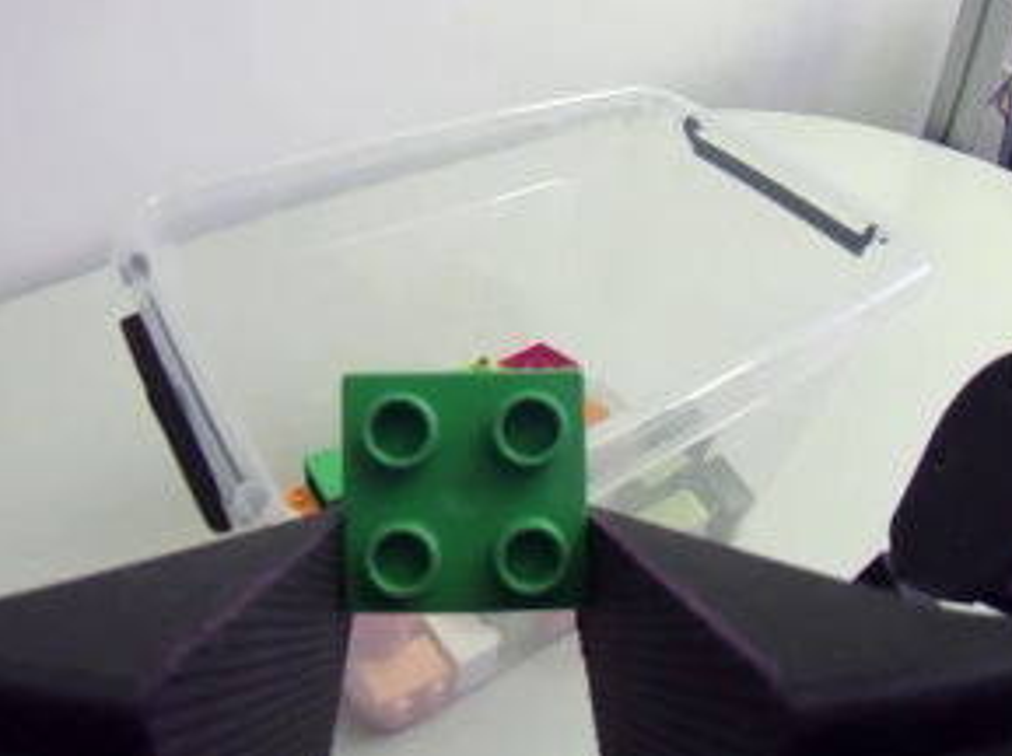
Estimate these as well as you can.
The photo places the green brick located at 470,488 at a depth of 9.7 cm.
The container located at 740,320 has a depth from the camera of 38.7 cm.
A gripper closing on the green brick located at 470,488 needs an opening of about 3.1 cm.
